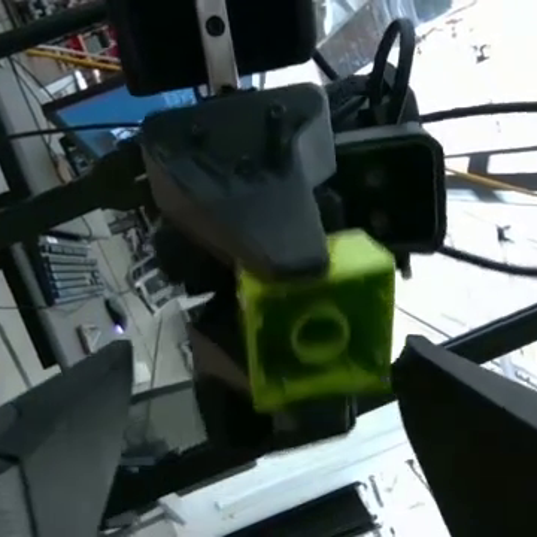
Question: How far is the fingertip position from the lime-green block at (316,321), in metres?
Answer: About 0.018 m

